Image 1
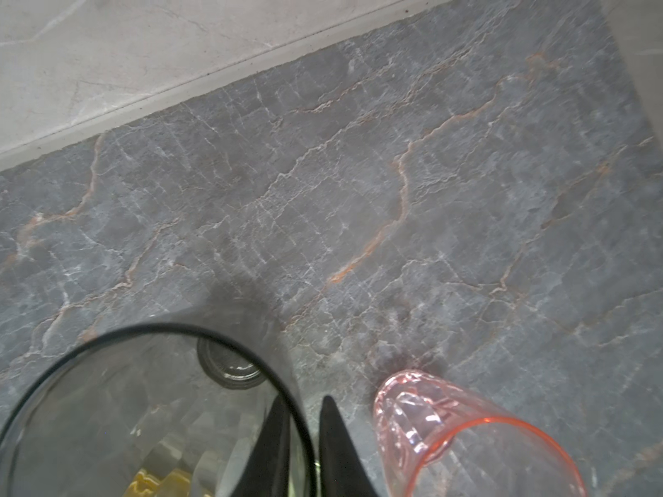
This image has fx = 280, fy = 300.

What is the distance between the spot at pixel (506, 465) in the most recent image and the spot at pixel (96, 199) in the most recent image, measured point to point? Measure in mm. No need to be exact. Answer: 366 millimeters or so.
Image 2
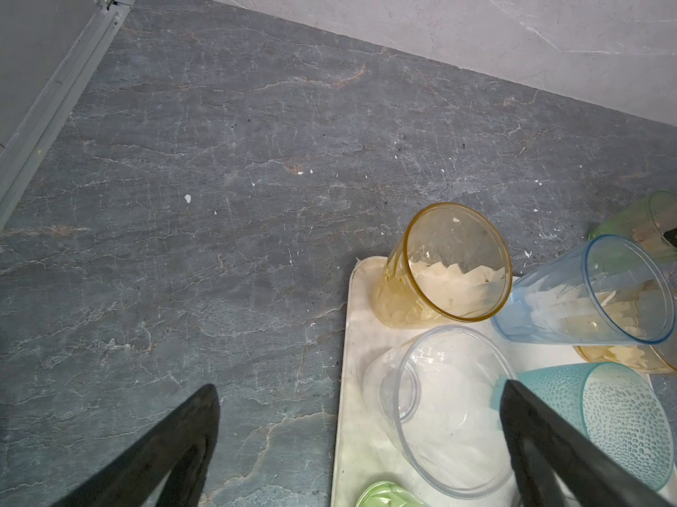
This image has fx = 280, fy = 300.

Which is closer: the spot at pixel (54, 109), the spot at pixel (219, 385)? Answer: The nearer one is the spot at pixel (219, 385).
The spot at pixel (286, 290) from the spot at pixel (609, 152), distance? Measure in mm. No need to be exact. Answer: Looks like 608 millimeters.
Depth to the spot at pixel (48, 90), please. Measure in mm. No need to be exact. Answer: Around 407 millimeters.
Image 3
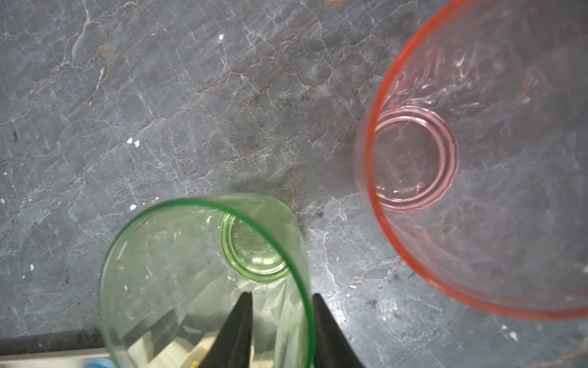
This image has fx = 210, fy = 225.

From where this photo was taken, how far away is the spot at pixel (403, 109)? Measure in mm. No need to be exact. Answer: Depth: 138 millimeters.
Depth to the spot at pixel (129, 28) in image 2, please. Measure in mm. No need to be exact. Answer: It's roughly 408 millimeters from the lens.
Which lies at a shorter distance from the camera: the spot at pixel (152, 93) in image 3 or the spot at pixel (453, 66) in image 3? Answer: The spot at pixel (453, 66) in image 3, I think.
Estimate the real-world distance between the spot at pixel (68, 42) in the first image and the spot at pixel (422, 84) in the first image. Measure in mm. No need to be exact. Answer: About 246 millimeters, straight-line.
